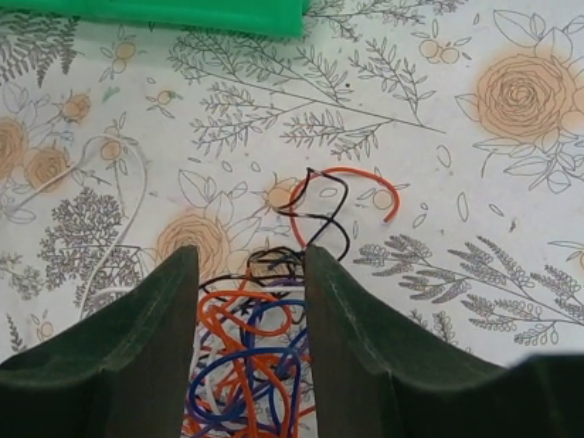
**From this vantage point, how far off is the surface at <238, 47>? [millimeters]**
I'd say 294 millimeters.

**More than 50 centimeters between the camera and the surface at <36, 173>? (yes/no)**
no

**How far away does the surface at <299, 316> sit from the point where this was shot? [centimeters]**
I'd estimate 25.8 centimeters.

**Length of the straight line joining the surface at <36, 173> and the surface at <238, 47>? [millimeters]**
Estimated: 138 millimeters.

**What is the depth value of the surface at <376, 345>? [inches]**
About 3.3 inches from the camera.

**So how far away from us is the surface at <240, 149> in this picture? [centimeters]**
Around 28.2 centimeters.

